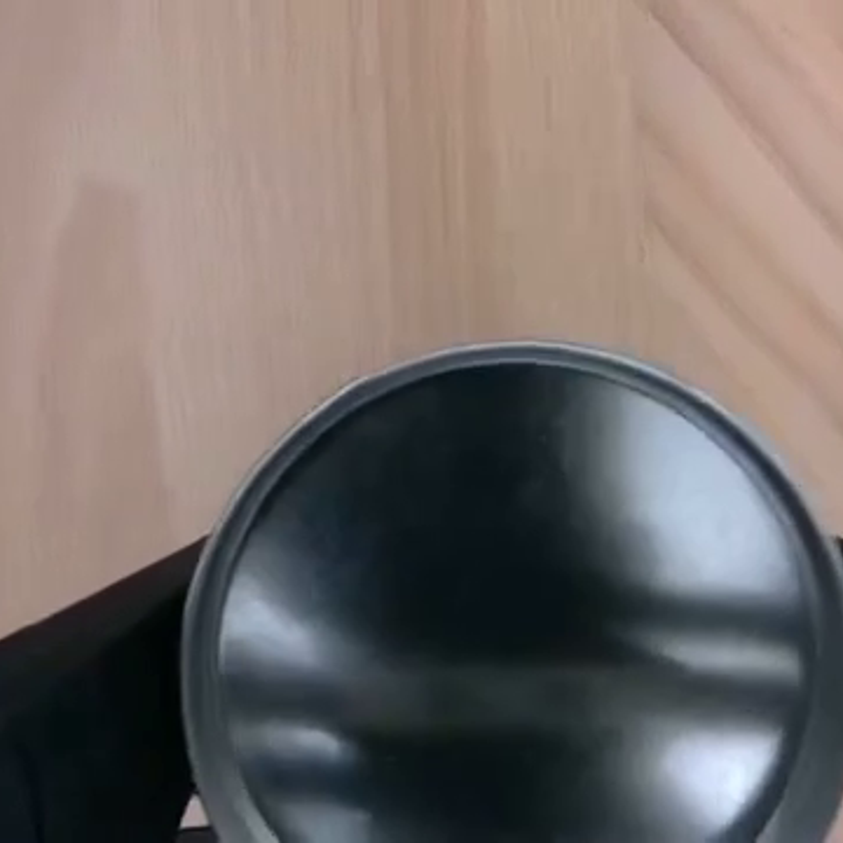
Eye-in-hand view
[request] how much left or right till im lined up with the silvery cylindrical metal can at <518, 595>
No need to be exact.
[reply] left by 4 millimeters
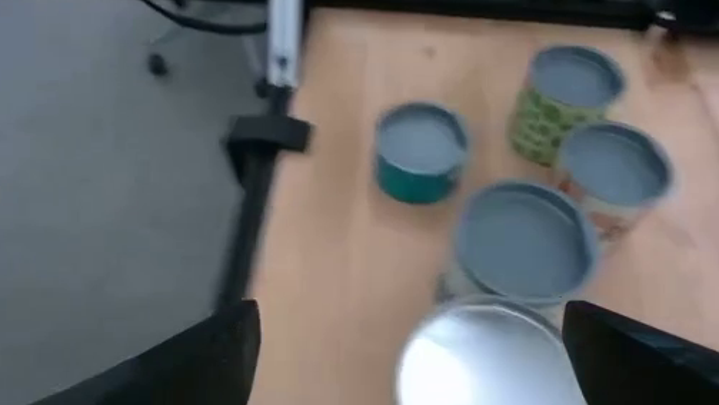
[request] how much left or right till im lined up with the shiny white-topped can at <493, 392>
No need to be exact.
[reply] right by 29 millimeters
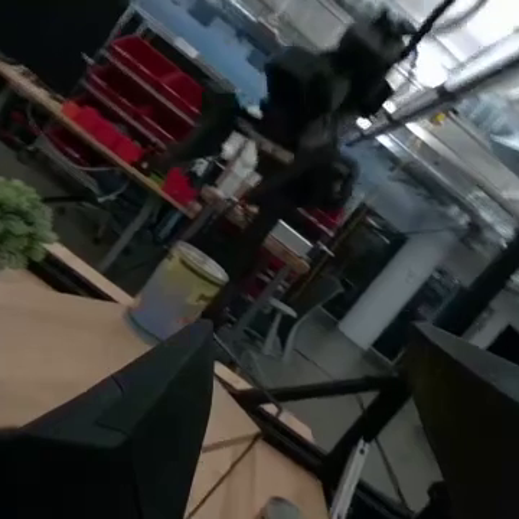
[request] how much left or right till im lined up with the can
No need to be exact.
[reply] left by 110 millimeters
